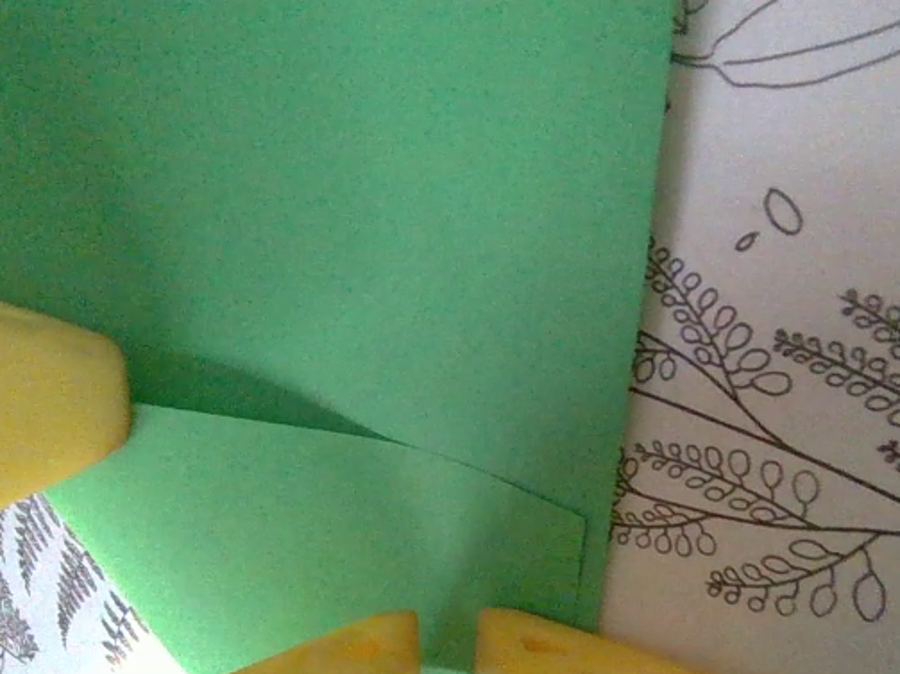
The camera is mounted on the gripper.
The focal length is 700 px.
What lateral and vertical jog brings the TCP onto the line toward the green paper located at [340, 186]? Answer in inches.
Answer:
Move 0.5 inches left and 2.2 inches up to align with the green paper located at [340, 186].
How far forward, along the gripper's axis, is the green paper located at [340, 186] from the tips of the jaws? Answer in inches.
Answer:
0.8 inches more.
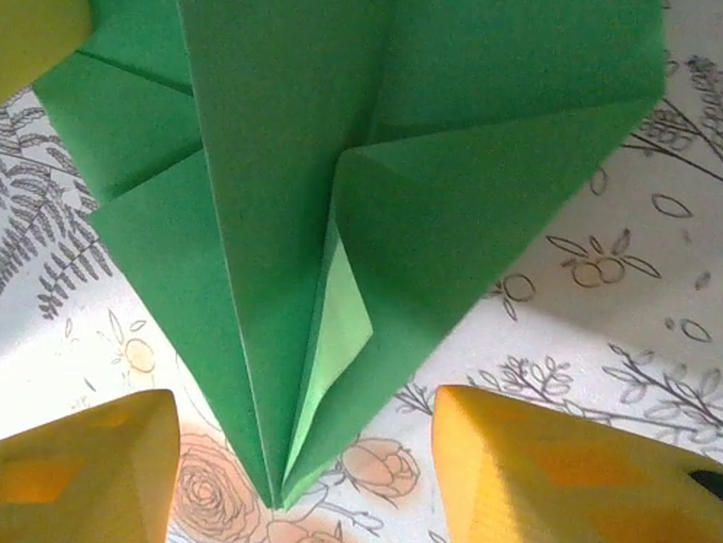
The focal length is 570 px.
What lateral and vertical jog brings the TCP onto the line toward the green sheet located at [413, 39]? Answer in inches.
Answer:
Move 0.8 inches right and 2.1 inches up to align with the green sheet located at [413, 39].
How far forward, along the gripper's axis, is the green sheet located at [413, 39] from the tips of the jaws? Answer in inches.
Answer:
1.5 inches more.
